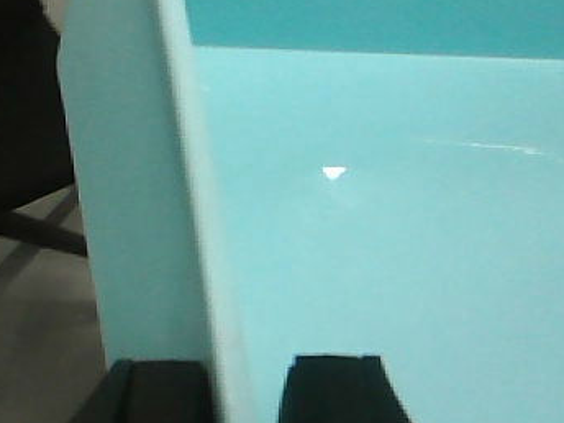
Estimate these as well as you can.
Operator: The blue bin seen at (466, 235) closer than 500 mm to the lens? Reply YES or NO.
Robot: YES.
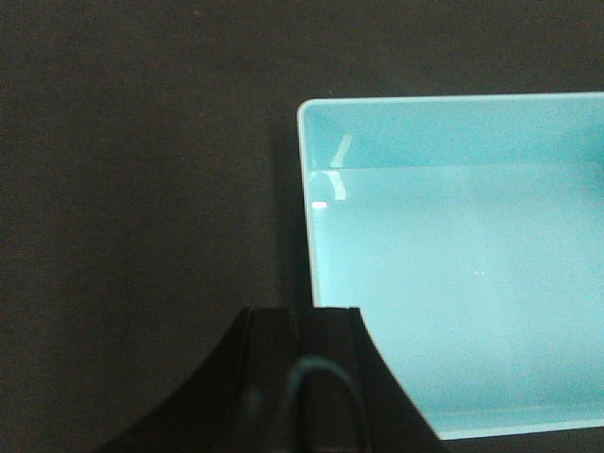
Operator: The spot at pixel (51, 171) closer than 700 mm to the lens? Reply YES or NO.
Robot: YES.
